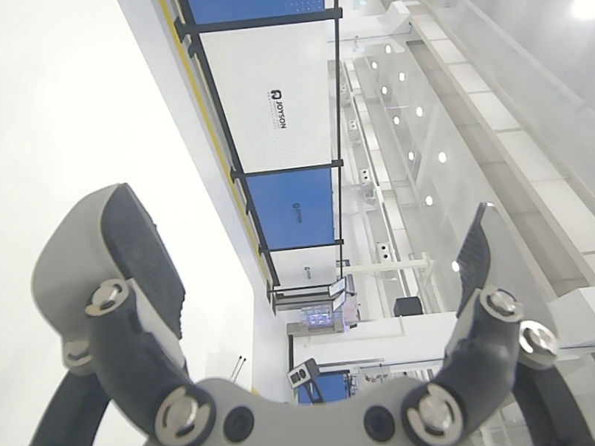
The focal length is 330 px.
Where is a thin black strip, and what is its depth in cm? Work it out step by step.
Position in the image: (325, 15)
Endpoints: (183, 31), (343, 12)
Size in the image = sqrt((343 - 183)^2 + (31 - 12)^2) = 161 px
True size: about 105.6 cm
Distance from the camera = focal length * true size / size in the image = 330 * 105.6 / 161 = 216.4 cm
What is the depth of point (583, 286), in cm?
318.4
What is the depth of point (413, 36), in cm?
561.9
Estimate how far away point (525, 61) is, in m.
3.661
